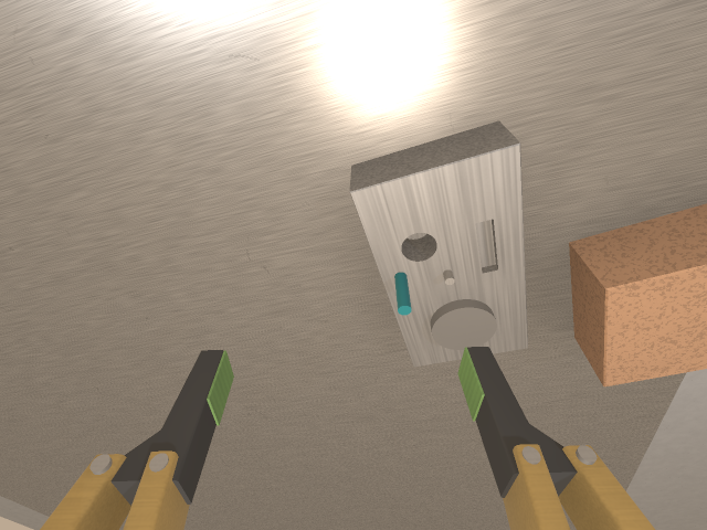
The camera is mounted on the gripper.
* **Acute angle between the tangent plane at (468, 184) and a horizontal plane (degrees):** 0
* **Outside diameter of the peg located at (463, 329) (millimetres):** 34
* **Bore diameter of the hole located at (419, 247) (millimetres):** 17
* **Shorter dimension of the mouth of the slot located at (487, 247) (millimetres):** 8
